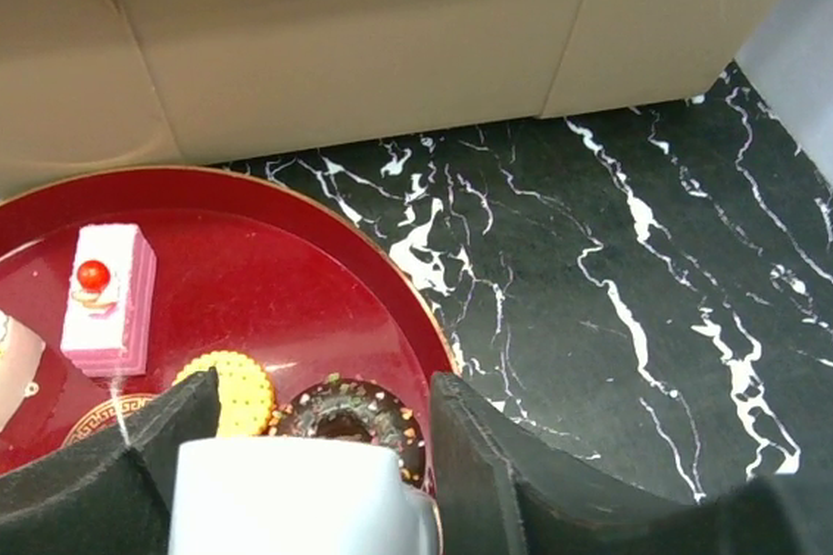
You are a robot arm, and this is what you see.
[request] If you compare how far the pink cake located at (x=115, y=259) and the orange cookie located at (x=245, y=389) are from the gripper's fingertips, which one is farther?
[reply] the pink cake
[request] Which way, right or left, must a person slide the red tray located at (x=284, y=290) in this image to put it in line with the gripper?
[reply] right
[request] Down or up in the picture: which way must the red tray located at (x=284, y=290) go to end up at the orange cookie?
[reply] down
